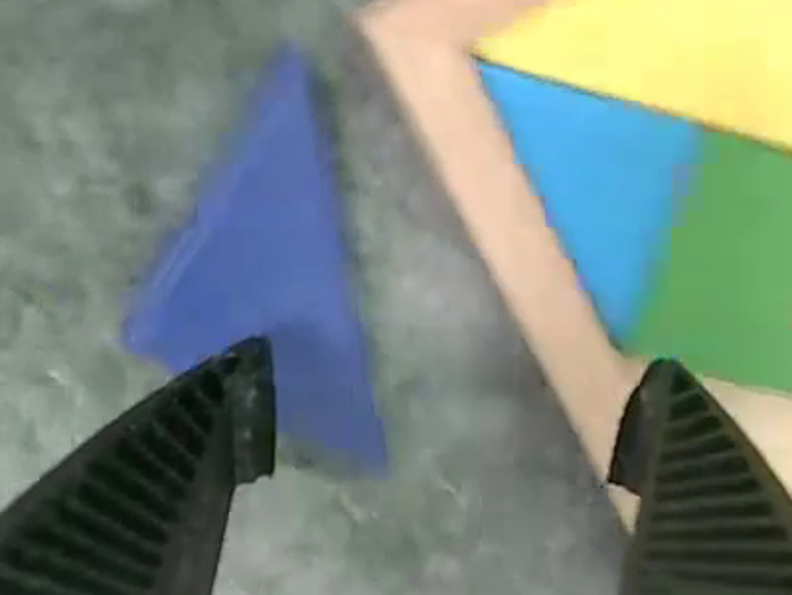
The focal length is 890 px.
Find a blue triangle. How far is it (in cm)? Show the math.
Location: (255, 265)
Edge pixels: (136, 297), (345, 257)
Span in pixels = sqrt((345 - 136)^2 + (297 - 257)^2) = 213 px
True span: about 3.3 cm
Distance = focal length * true span / span in pixels = 890 * 3.3 / 213 = 13.8 cm
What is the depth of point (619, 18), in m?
0.126
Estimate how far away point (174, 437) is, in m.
0.108
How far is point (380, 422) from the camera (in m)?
0.145
